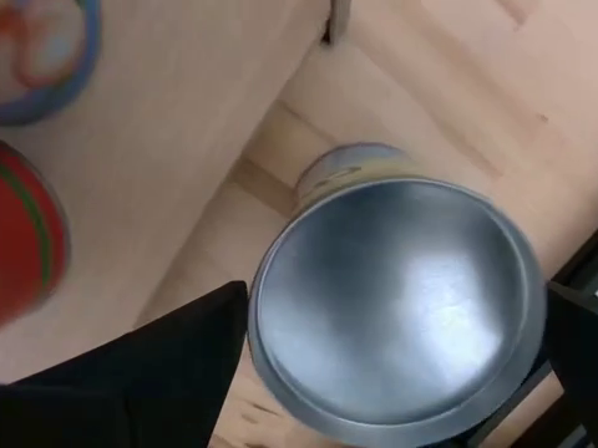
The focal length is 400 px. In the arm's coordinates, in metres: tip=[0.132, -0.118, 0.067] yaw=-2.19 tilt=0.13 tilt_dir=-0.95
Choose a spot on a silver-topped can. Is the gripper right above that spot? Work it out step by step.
Silver-topped can: pixel (399, 312)
Going straight down, the gripper lands at: (397, 294)
Error right in the image ≈ -0.001 m
Error up in the image ≈ 0.000 m
Image right, in the arm's axes = (cos(yaw), sin(yaw)) = (cos(-2.19), sin(-2.19)) = (-0.580, -0.814)
Image up, in the arm's axes = (-sin(yaw), cos(yaw)) = (0.814, -0.580)
Move = error right * image right + error up * image up = -0.001 * (-0.580, -0.814) + 0.000 * (0.814, -0.580) = (0.001, 0.001) m
Goal = tip + move = (0.132, -0.118) + (0.001, 0.001) = (0.133, -0.117) m
Length of the move = sqrt(0.001^2 + 0.001^2) = 0.001 m
Lined up (within 0.02 m)? 0.001 < 0.02, so yes
